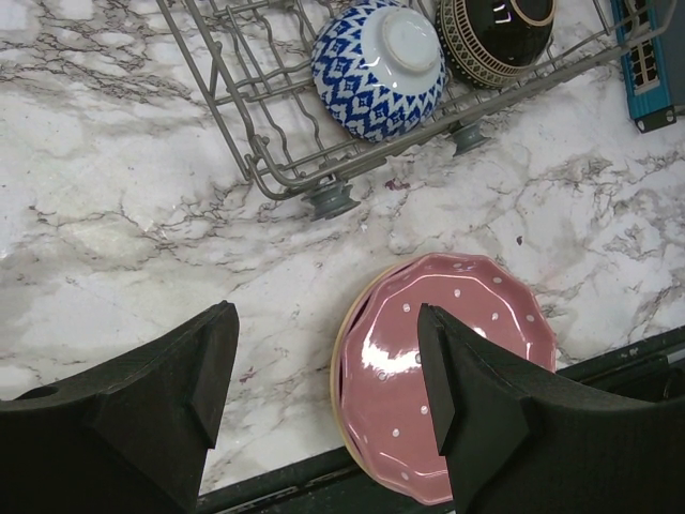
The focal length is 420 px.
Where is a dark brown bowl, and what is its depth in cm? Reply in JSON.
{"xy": [493, 42], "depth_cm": 35.5}
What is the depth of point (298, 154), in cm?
34.3
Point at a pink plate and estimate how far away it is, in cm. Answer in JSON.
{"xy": [383, 401], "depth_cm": 32.8}
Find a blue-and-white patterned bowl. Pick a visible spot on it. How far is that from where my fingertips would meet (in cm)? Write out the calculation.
Where the fingertips would meet: at (327, 315), depth: about 14.9 cm
Blue-and-white patterned bowl: at (377, 58), depth: about 30.3 cm
Ahead = object depth - fingertip depth = 30.3 - 14.9 = 15.4 cm
Right of the fingertips: about 2.9 cm
Down from the fingertips: about -16.7 cm
Distance = sqrt(ahead^2 + right^2 + down^2) = sqrt(15.4^2 + 2.9^2 + (-16.7)^2) = 22.9 cm
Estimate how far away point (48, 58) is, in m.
0.283
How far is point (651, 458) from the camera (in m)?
0.043
